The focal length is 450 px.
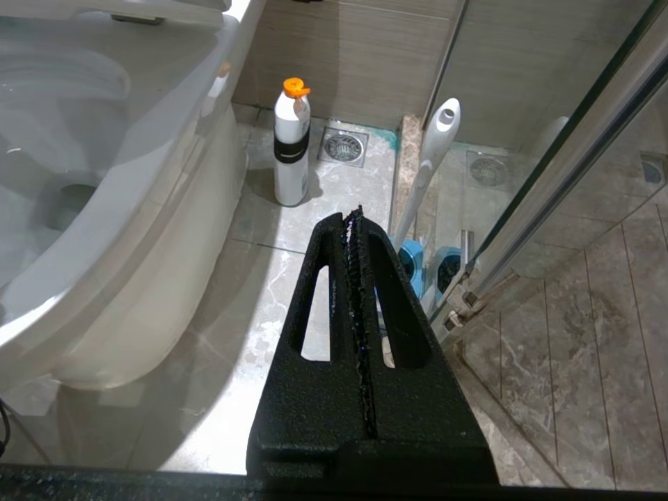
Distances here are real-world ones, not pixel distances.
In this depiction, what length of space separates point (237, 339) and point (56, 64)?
471 mm

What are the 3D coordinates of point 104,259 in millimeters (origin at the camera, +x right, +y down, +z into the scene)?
(-197, 7, 371)

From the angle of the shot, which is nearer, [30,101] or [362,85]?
[30,101]

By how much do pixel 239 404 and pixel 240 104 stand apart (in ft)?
2.211

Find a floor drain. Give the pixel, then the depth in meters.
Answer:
[342,147], 0.996 meters

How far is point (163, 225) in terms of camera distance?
0.478 m

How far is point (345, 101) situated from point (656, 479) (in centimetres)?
85.3

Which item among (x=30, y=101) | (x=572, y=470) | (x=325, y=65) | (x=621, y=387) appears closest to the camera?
(x=30, y=101)

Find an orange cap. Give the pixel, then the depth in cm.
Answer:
(293, 88), 67.8 cm

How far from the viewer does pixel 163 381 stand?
700 millimetres

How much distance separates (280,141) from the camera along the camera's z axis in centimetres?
75.1

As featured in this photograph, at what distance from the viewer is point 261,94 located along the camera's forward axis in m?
1.004

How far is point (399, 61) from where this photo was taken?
0.884 metres

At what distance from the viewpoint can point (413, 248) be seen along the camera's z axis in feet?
2.185

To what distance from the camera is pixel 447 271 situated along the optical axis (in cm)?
53.7

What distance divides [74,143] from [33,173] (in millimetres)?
71

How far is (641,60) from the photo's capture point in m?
0.242

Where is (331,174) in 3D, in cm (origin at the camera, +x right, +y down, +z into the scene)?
(-0.9, -16.1, 95.3)

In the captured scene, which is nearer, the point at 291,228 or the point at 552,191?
the point at 552,191
